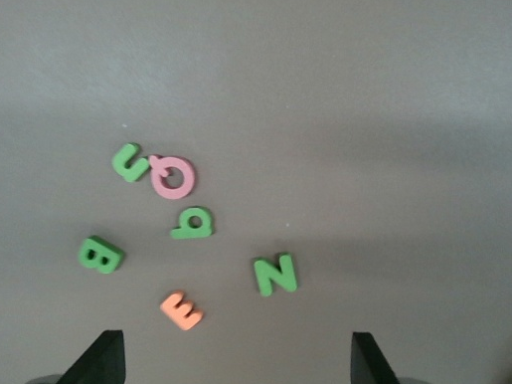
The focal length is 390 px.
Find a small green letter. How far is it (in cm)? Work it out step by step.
Pixel: (100, 256)
Edges: (82, 247), (118, 265)
Span in the image = √((118 − 82)² + (265 − 247)²) = 40 px
Real span ≈ 3.3 cm
Depth = focal length × real span / span in the image = 390 × 3.3 / 40 = 32.2 cm
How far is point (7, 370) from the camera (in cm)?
35.4
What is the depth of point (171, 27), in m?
0.272
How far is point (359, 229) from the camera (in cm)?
30.3
